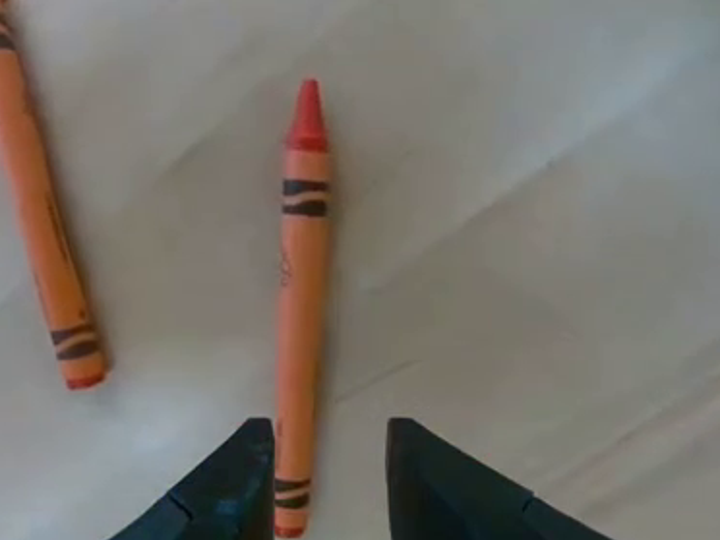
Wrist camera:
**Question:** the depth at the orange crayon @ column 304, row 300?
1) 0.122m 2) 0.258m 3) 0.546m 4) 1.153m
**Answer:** 1

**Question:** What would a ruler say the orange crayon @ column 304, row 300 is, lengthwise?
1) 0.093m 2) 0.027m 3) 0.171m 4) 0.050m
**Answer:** 1

